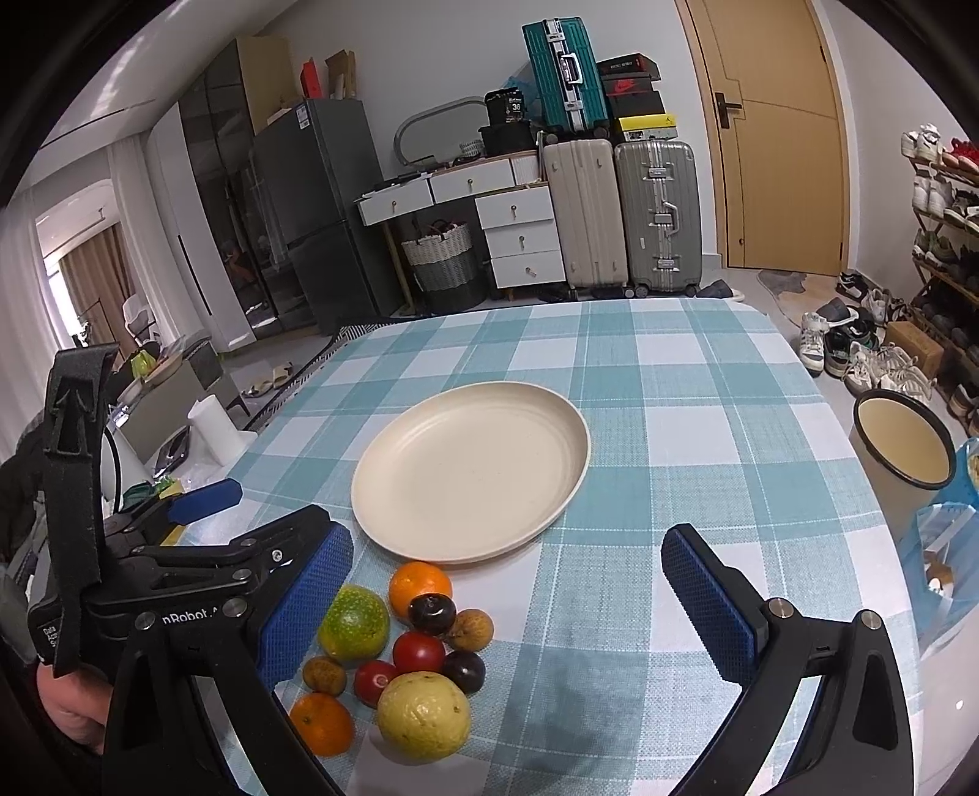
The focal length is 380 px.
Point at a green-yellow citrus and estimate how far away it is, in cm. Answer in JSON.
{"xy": [353, 623], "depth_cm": 18.5}
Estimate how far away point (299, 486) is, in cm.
34.9
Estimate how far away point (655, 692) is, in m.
0.153
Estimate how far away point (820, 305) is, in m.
1.371
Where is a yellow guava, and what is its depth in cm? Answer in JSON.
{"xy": [424, 715], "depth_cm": 12.9}
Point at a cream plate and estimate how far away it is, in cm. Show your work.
Pixel: (398, 466)
Edge pixels: (354, 513), (589, 434)
Span in the image = √((589 - 354)² + (513 - 434)²) = 248 px
True span ≈ 19.8 cm
Distance from the camera = focal length · true span / span in the image = 380 · 19.8 / 248 = 30.3 cm
